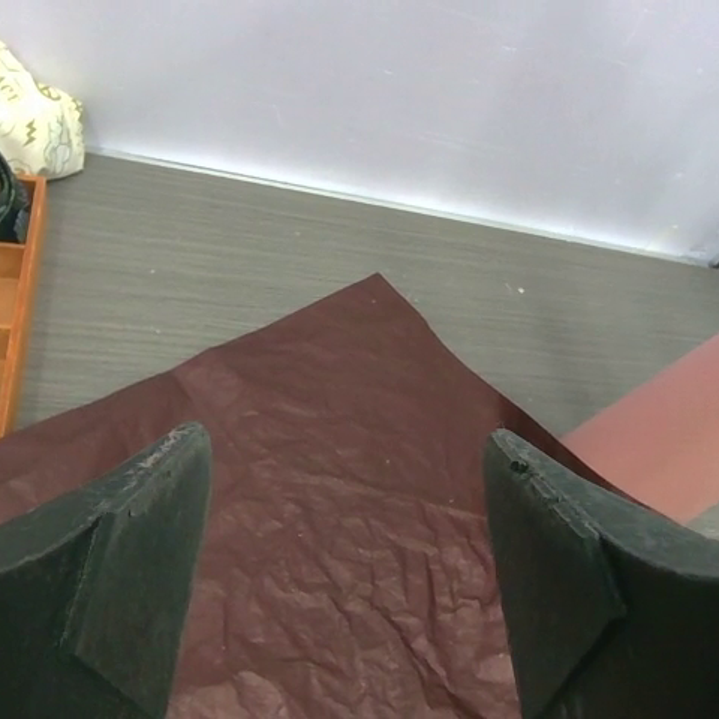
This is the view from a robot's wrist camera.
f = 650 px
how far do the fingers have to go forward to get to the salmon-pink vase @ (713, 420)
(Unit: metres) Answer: I'd say 0.173 metres.
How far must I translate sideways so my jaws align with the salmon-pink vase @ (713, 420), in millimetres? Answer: 250 millimetres right or so.
